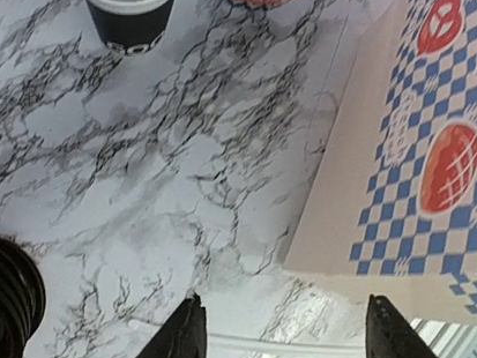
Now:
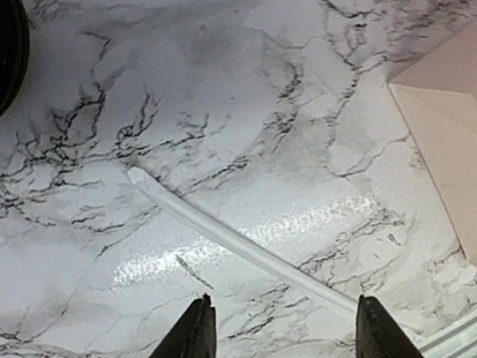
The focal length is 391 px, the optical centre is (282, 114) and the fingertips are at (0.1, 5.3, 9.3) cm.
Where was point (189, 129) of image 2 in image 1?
[153, 286]
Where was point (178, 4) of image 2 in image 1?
[112, 218]
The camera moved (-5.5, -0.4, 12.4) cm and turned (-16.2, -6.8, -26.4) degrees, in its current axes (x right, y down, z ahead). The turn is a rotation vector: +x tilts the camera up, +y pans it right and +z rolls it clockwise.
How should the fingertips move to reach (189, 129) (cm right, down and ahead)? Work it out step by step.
In image 1: (153, 286)
Lens distortion: too large to triangulate
Depth ≈ 19.6 cm
Right of the camera = (x - centre x) · depth / focal length = (189 - 282) · 19.6 / 391 = -4.7 cm
Down from the camera = (y - centre y) · depth / focal length = (129 - 114) · 19.6 / 391 = 0.8 cm
From the fingertips = (right, down, depth) - fingertips = (-4.7, 0.8, 19.6) - (0.1, 5.3, 9.3) = (-4.8, -4.5, 10.3) cm
Between the fingers? no
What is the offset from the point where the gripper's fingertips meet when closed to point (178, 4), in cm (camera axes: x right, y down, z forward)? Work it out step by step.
In image 1: (112, 218)
Lens distortion: too large to triangulate
Depth ≈ 19.0 cm
Right of the camera ≈ -5.3 cm
Down from the camera ≈ -5.6 cm
From the fingertips = (right, down, depth) - fingertips = (-5.3, -5.6, 19.0) - (0.1, 5.3, 9.3) = (-5.4, -10.9, 9.7) cm
Between the fingers? no
